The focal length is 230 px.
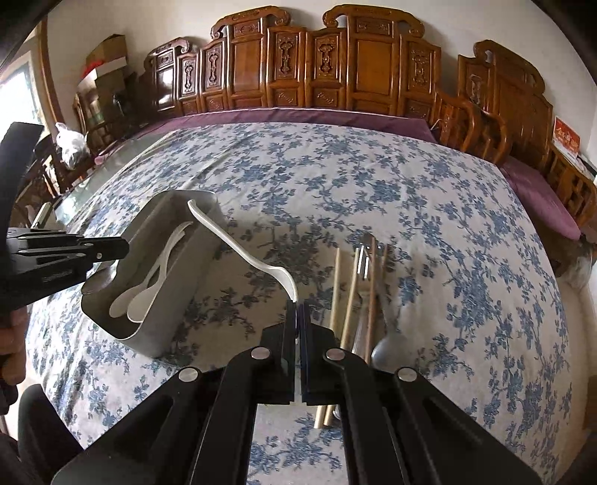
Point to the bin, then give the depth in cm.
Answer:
(164, 332), 18.9 cm

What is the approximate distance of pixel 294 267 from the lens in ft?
0.84

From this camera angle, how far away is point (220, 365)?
7.38 inches

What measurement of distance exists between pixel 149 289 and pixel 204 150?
1.308 feet

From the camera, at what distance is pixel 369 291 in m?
0.23

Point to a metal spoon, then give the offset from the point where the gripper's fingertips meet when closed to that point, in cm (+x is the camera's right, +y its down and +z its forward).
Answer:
[386,349], offset (8.2, 5.4, 6.0)

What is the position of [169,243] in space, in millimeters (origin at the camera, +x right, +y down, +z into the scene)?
(-169, -12, 272)

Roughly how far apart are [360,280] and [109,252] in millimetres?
246

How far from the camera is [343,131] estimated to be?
509mm

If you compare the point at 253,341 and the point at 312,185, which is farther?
the point at 312,185

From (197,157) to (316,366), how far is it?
0.53 m

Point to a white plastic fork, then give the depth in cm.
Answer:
(235,245), 16.2 cm

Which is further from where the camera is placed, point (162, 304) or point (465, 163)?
point (465, 163)

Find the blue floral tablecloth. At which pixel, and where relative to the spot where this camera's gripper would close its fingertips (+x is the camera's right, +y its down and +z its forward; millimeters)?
[373, 187], offset (123, -141, 218)

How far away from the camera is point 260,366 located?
0.231 ft

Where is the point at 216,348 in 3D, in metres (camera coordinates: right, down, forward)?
(-0.077, 0.093, 0.199)

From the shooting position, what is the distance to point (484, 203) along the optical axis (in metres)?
0.32

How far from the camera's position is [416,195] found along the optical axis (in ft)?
1.09

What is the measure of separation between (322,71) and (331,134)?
0.77m

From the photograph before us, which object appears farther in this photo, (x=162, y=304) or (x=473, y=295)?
(x=473, y=295)

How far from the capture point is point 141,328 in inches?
6.16
